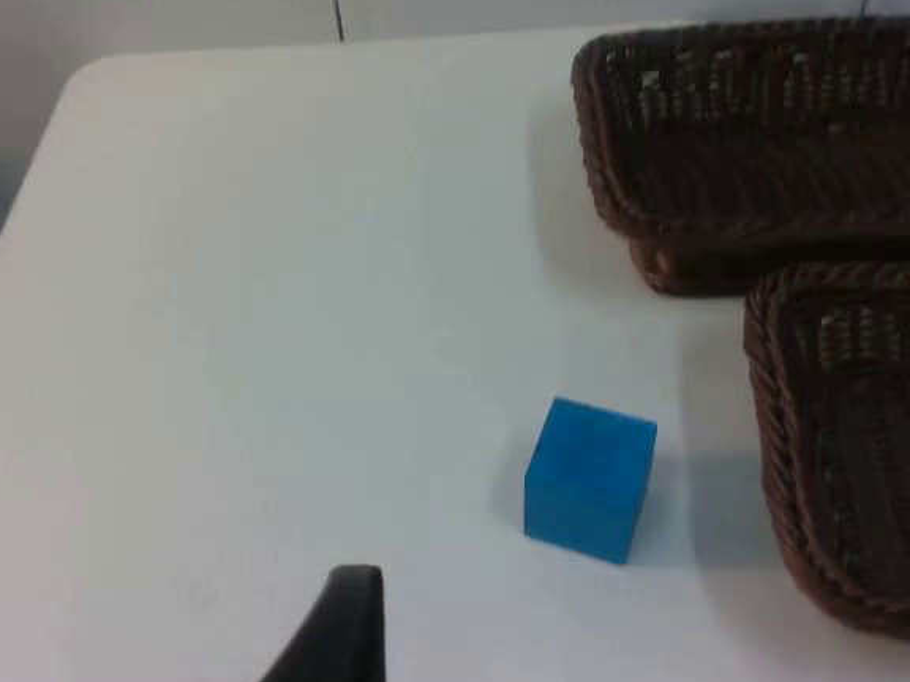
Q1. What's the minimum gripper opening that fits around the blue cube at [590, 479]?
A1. roughly 5.1 cm

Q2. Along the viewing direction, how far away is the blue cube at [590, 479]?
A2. roughly 42.1 cm

